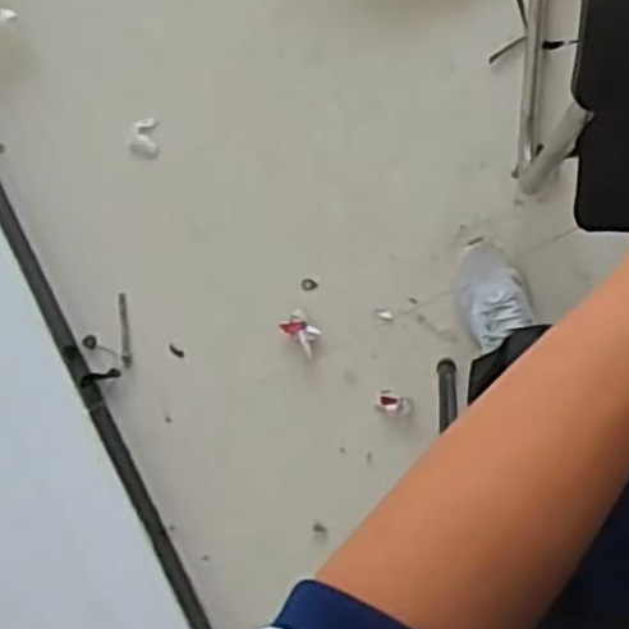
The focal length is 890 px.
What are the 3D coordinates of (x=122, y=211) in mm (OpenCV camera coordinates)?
(-287, -162, 1404)

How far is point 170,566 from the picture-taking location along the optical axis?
1.42 meters

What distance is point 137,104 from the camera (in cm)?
137.6

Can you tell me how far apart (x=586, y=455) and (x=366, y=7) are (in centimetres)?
107.1

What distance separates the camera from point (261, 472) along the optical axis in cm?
140.8

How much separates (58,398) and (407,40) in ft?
2.28

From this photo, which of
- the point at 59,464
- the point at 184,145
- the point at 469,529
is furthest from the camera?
the point at 184,145

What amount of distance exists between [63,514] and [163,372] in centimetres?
26.9

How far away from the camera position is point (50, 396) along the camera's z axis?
129.1 centimetres

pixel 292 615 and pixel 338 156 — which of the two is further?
pixel 338 156

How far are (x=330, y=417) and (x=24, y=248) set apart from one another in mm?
518

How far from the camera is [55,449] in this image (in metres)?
1.25

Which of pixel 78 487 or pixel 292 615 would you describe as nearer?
pixel 292 615

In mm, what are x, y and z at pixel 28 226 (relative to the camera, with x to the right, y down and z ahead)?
(-419, -139, 1409)

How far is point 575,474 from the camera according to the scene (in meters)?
0.31

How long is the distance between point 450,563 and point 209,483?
115.5 centimetres

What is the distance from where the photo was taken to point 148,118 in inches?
53.79

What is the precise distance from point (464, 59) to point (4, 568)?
86.4 cm

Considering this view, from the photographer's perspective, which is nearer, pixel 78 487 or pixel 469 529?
pixel 469 529

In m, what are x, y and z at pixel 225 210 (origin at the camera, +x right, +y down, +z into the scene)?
(-0.132, -0.162, 1.379)

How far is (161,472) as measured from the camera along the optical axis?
56.74 inches

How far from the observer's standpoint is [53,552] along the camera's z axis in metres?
1.18

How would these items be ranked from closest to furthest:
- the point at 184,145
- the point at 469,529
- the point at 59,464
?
the point at 469,529 → the point at 59,464 → the point at 184,145
